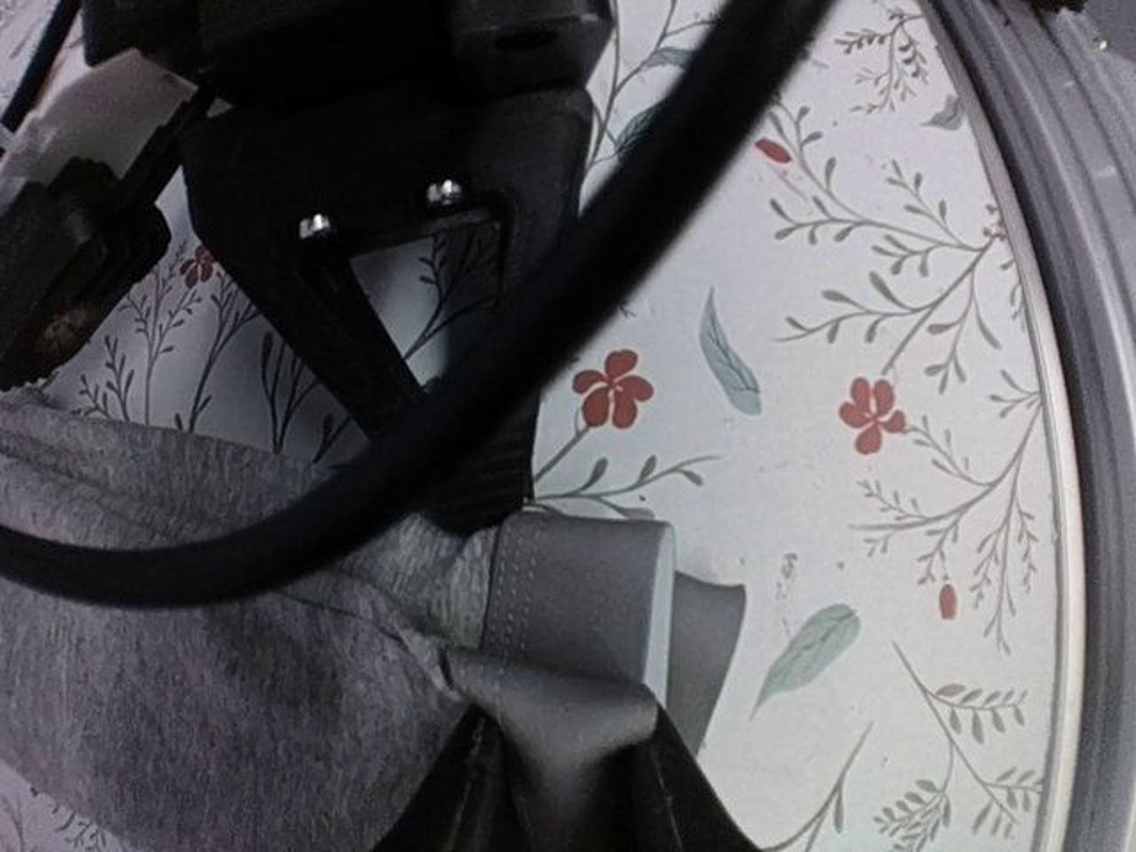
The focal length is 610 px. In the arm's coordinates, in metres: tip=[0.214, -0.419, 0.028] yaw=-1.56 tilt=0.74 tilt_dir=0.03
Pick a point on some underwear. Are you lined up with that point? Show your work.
Underwear: at (213, 710)
Spot straight below the gripper: (565, 723)
Error right in the image ≈ -0.070 m
Error up in the image ≈ -0.005 m, ignoring height (the point only appears above the landing spot because of the viewpoint)
Image right, in the arm's axes = (cos(yaw), sin(yaw)) = (cos(-1.56), sin(-1.56)) = (0.011, -1.000)
Image up, in the arm's axes = (-sin(yaw), cos(yaw)) = (1.000, 0.011)
Move = error right · image right + error up · image up = -0.070 · (0.011, -1.000) + (-0.005) · (1.000, 0.011) = (-0.006, 0.070) m
Target = tip + move = (0.214, -0.419) + (-0.006, 0.070) = (0.208, -0.349) m
Length of the move = √((-0.006)² + 0.070²) = 0.070 m
Lined up (within 0.02 m)? 0.070 ≥ 0.02, so no
